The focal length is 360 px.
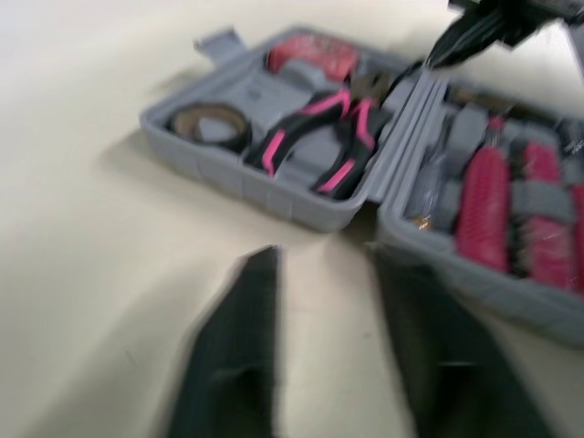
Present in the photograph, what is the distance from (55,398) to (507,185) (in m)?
0.22

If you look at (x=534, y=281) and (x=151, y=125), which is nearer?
(x=534, y=281)

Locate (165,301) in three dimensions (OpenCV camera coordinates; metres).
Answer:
(-0.049, 0.031, 0.137)

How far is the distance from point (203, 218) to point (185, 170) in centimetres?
2.8

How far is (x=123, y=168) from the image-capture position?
18.7 centimetres

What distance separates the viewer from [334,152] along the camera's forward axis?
0.20m

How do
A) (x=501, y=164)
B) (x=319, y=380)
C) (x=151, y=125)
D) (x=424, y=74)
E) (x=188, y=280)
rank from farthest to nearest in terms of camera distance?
(x=424, y=74)
(x=501, y=164)
(x=151, y=125)
(x=188, y=280)
(x=319, y=380)

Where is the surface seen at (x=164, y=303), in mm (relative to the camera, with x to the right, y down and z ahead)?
(-49, 32, 136)

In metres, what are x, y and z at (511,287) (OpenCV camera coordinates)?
(0.083, 0.026, 0.137)

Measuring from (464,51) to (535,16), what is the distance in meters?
0.05

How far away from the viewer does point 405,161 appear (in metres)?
0.18

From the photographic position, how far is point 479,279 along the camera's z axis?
0.463ft

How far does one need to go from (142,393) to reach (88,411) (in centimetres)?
1.5

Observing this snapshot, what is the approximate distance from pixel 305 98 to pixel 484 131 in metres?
0.12

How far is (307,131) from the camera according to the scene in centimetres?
20.5

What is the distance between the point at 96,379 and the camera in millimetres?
115

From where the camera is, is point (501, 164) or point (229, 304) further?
point (501, 164)

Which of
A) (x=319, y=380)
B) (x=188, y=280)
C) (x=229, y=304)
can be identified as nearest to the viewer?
(x=229, y=304)

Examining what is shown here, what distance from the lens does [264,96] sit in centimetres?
23.8

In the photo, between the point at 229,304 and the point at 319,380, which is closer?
the point at 229,304

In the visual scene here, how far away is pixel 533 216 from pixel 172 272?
167 mm

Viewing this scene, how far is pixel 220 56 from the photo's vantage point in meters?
0.24

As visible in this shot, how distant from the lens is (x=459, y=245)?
0.15m
